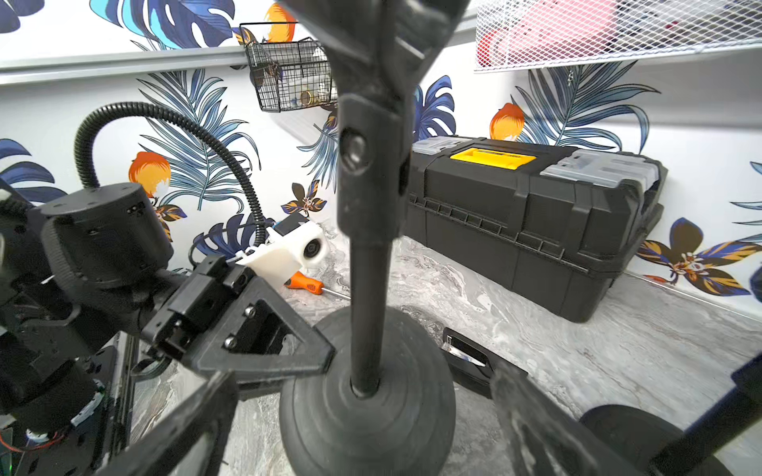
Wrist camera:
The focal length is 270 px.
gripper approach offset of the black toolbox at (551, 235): 25.6 cm
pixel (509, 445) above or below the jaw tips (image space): Below
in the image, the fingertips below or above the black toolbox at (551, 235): Below
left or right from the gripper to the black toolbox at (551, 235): Right
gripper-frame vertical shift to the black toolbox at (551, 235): Down 7.3 cm
